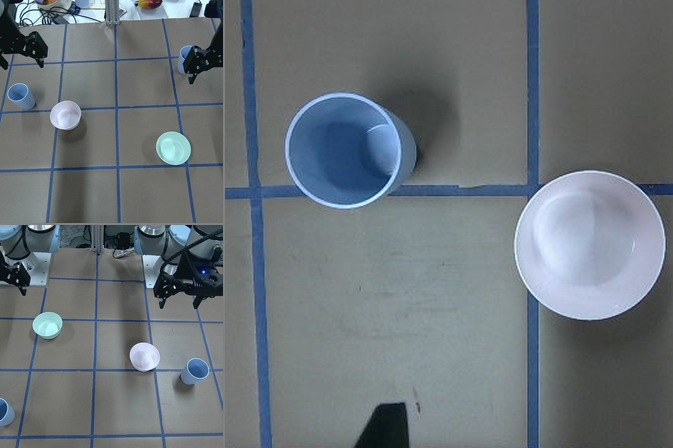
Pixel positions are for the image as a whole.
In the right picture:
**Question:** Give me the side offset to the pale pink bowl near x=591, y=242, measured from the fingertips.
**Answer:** My estimate is 33 millimetres to the right.

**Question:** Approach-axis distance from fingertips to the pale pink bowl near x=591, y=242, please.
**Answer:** 332 millimetres in the pointing direction.

